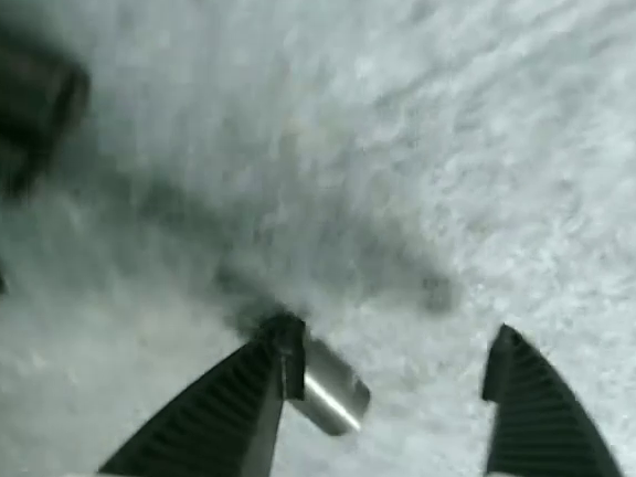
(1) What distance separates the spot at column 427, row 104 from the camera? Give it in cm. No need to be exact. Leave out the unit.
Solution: 11
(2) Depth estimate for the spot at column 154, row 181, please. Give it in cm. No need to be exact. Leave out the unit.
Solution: 12
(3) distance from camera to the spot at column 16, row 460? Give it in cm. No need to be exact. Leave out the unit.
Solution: 17
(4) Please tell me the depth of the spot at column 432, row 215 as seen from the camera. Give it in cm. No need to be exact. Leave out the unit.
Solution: 12
